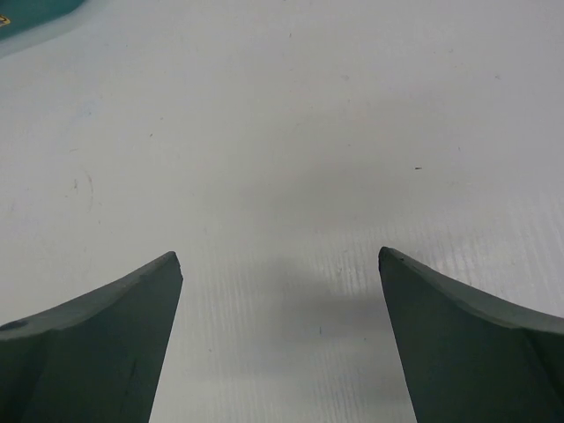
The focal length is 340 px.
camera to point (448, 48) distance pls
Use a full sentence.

The distance from the camera to point (448, 48) is 226 mm.

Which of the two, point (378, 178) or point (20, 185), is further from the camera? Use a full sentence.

Of point (378, 178) and point (20, 185), the more remote from the camera is point (20, 185).

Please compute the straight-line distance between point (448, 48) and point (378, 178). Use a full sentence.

The real-world distance between point (448, 48) and point (378, 178) is approximately 99 mm.

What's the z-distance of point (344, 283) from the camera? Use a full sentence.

The range from the camera to point (344, 283) is 216 mm.

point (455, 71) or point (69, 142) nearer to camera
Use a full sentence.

Of point (455, 71) and point (69, 142), nearest the camera position is point (455, 71).

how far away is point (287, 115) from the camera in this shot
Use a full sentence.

The depth of point (287, 115) is 251 mm.

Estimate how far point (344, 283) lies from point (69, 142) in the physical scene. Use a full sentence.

The 3D distance between point (69, 142) and point (344, 283) comes to 275 mm.

